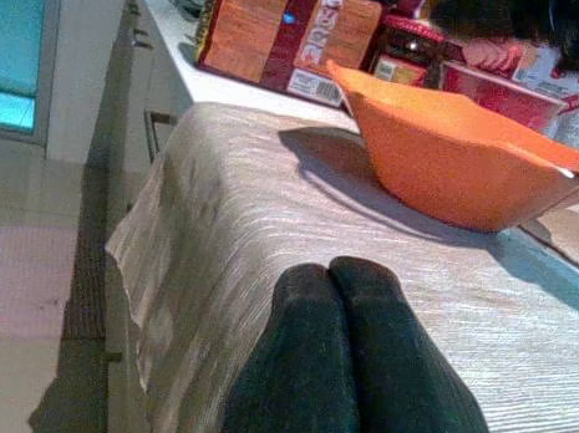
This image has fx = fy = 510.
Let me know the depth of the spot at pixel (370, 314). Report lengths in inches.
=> ~2.9 in.
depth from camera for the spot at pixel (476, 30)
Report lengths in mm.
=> ~280 mm.
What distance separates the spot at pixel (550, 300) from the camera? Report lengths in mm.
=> ~243 mm.
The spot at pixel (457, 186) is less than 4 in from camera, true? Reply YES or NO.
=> NO.
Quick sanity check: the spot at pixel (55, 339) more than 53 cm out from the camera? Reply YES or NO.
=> YES.
